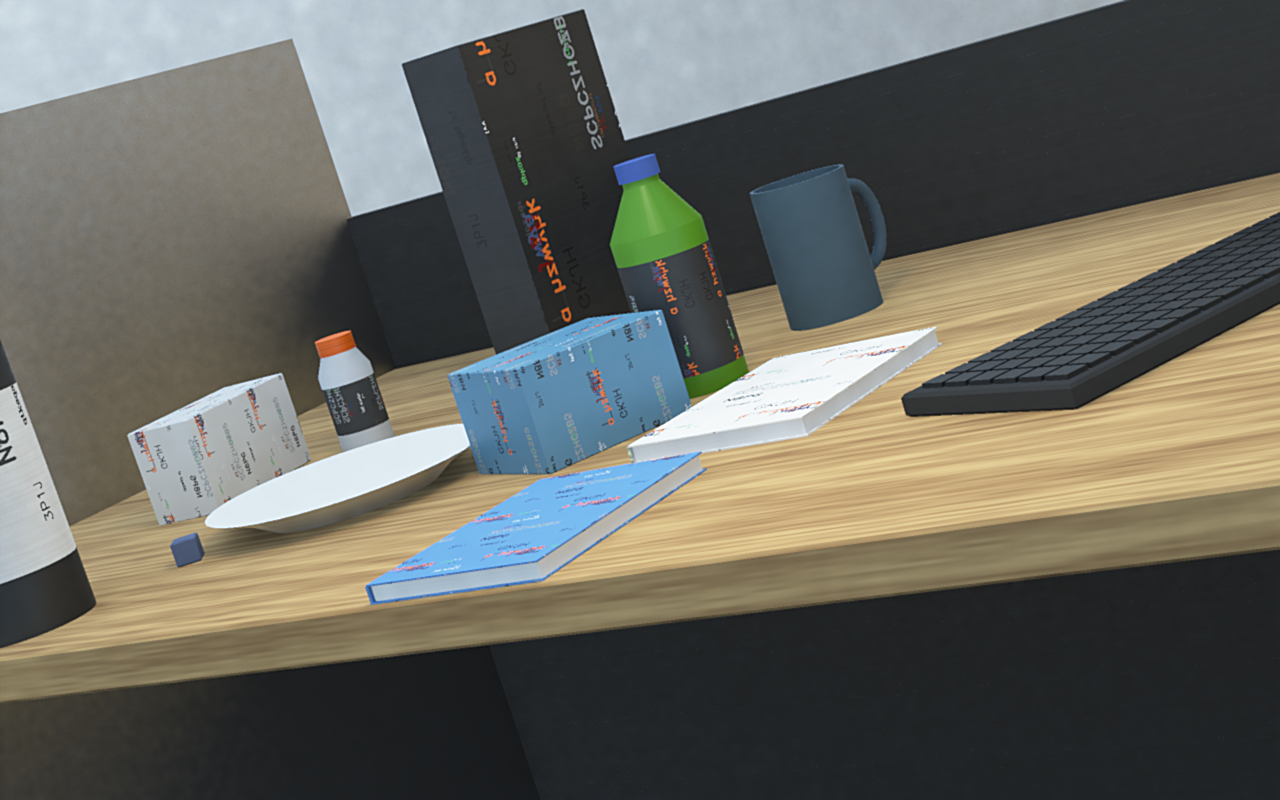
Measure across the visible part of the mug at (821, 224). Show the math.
True size ≈ 11.4 cm
Edges: (806, 172), (850, 318)
Size in the image = √((850 − 806)² + (318 − 172)²) = 152 px
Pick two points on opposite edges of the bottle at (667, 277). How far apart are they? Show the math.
True size ≈ 6.5 cm
Edges: (625, 290), (715, 263)
Size in the image = √((715 − 625)² + (290 − 263)²) = 94 px
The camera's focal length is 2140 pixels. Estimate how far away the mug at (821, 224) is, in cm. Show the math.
Distance from the camera = focal length × true size / size in the image = 2140 × 11.4 / 152 = 160.5 cm
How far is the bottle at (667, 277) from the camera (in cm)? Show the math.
Distance from the camera = focal length × true size / size in the image = 2140 × 6.5 / 94 = 148.0 cm
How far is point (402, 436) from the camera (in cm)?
157.8
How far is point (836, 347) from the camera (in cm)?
142.4
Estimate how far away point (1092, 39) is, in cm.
169.2
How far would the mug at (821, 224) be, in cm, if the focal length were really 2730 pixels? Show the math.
Distance from the camera = focal length × true size / size in the image = 2730 × 11.4 / 152 = 204.8 cm
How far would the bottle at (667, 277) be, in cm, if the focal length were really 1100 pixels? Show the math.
Distance from the camera = focal length × true size / size in the image = 1100 × 6.5 / 94 = 76.1 cm
